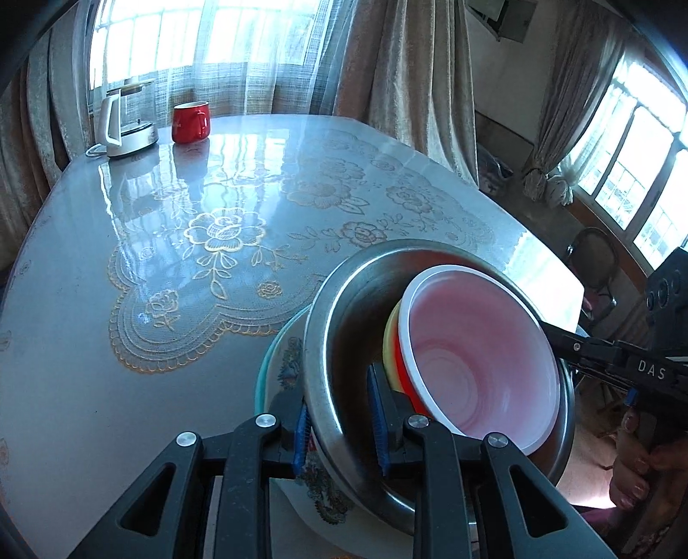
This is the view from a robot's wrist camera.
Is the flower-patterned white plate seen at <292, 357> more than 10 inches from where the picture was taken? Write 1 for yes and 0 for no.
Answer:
0
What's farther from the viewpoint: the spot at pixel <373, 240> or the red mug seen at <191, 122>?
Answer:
red mug seen at <191, 122>
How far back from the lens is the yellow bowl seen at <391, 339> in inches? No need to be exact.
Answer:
4
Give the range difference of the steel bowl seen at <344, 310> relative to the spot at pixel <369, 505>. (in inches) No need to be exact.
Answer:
2
